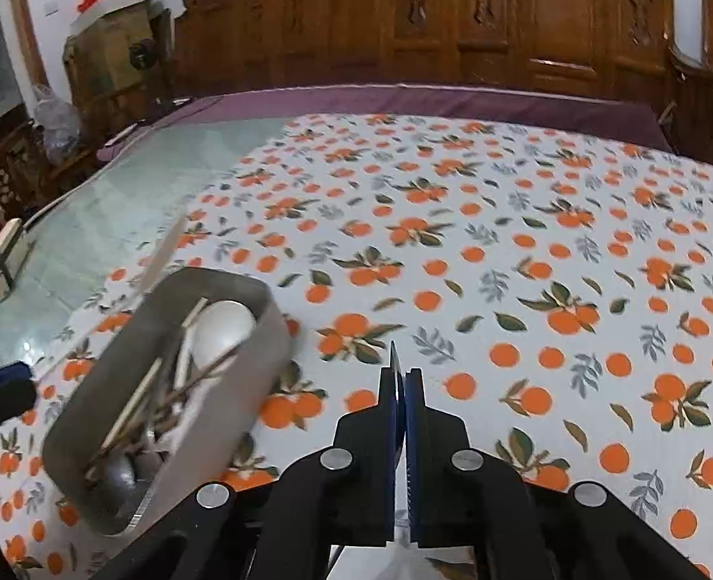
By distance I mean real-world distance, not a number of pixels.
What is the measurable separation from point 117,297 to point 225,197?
20.2 centimetres

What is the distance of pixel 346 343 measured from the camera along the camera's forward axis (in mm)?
298

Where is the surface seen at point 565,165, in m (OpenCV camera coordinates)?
(0.265, -0.161, 0.437)

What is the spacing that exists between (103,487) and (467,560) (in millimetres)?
265

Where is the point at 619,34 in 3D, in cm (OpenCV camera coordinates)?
(73.6, -74.7, 76.5)

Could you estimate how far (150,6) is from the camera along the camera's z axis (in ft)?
5.01

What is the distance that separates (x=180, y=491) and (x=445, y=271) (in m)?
0.27

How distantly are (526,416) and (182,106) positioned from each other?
1887mm

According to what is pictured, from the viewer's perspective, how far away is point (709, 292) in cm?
25.3

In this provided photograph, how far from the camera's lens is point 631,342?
0.24 metres

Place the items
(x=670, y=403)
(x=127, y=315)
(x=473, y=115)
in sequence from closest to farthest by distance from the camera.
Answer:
(x=670, y=403), (x=127, y=315), (x=473, y=115)

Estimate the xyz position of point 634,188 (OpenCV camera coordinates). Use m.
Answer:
(0.336, -0.125, 0.381)

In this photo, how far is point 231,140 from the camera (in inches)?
27.47

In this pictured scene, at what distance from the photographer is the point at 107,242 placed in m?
0.52

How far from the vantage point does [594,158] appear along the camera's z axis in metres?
0.44

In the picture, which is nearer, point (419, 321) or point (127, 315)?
point (419, 321)

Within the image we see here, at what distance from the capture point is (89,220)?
60.1cm

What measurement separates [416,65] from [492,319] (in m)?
1.14

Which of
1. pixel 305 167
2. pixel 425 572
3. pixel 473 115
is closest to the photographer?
pixel 425 572

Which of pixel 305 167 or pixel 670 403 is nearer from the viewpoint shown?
pixel 670 403

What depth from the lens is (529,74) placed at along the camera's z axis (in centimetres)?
97.1

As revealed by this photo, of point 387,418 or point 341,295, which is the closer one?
point 387,418

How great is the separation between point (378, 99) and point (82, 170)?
4.771 feet
